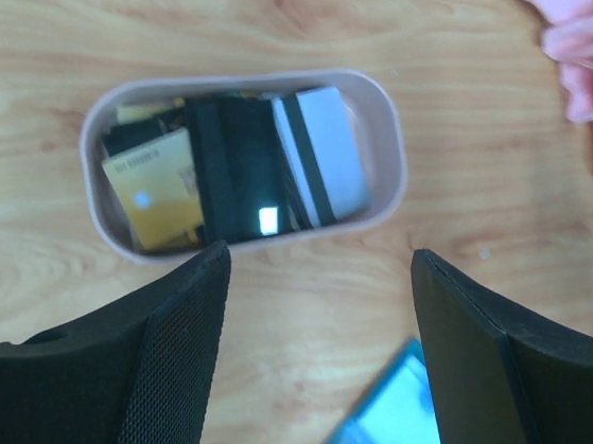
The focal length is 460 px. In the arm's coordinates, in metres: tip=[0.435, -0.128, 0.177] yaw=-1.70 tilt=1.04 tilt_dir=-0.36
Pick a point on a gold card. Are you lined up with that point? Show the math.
Gold card: at (154, 190)
Going straight down, the gripper lands at: (246, 249)
Error right in the image ≈ -0.054 m
Error up in the image ≈ 0.032 m
Image right, in the arm's axes = (cos(yaw), sin(yaw)) = (cos(-1.70), sin(-1.70)) = (-0.129, -0.992)
Image up, in the arm's axes = (-sin(yaw), cos(yaw)) = (0.992, -0.129)
Move = error right × image right + error up × image up = -0.054 × (-0.129, -0.992) + 0.032 × (0.992, -0.129) = (0.039, 0.049) m
Target = tip + move = (0.435, -0.128) + (0.039, 0.049) = (0.474, -0.079) m
Length of the move = √(0.039² + 0.049²) = 0.063 m
Lined up (within 0.02 m)? 0.063 ≥ 0.02, so no
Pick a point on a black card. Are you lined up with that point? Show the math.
Black card: at (237, 169)
Going straight down, the gripper lands at: (246, 249)
Error right in the image ≈ -0.008 m
Error up in the image ≈ 0.047 m
Image right, in the arm's axes = (cos(yaw), sin(yaw)) = (cos(-1.70), sin(-1.70)) = (-0.129, -0.992)
Image up, in the arm's axes = (-sin(yaw), cos(yaw)) = (0.992, -0.129)
Move = error right × image right + error up × image up = -0.008 × (-0.129, -0.992) + 0.047 × (0.992, -0.129) = (0.048, 0.002) m
Target = tip + move = (0.435, -0.128) + (0.048, 0.002) = (0.483, -0.126) m
Length of the move = √(0.048² + 0.002²) = 0.048 m
Lined up (within 0.02 m)? 0.048 ≥ 0.02, so no
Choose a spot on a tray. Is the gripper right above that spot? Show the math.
Tray: at (393, 158)
Going straight down, the gripper lands at: (246, 249)
Error right in the image ≈ 0.096 m
Error up in the image ≈ 0.062 m
Image right, in the arm's axes = (cos(yaw), sin(yaw)) = (cos(-1.70), sin(-1.70)) = (-0.129, -0.992)
Image up, in the arm's axes = (-sin(yaw), cos(yaw)) = (0.992, -0.129)
Move = error right × image right + error up × image up = 0.096 × (-0.129, -0.992) + 0.062 × (0.992, -0.129) = (0.049, -0.103) m
Target = tip + move = (0.435, -0.128) + (0.049, -0.103) = (0.484, -0.231) m
Length of the move = √(0.049² + (-0.103)²) = 0.114 m
Lined up (within 0.02 m)? 0.114 ≥ 0.02, so no
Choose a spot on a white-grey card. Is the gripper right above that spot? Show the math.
White-grey card: at (327, 153)
Going straight down, the gripper lands at: (246, 249)
Error right in the image ≈ 0.054 m
Error up in the image ≈ 0.065 m
Image right, in the arm's axes = (cos(yaw), sin(yaw)) = (cos(-1.70), sin(-1.70)) = (-0.129, -0.992)
Image up, in the arm's axes = (-sin(yaw), cos(yaw)) = (0.992, -0.129)
Move = error right × image right + error up × image up = 0.054 × (-0.129, -0.992) + 0.065 × (0.992, -0.129) = (0.058, -0.062) m
Target = tip + move = (0.435, -0.128) + (0.058, -0.062) = (0.493, -0.190) m
Length of the move = √(0.058² + (-0.062)²) = 0.085 m
Lined up (within 0.02 m)? 0.085 ≥ 0.02, so no
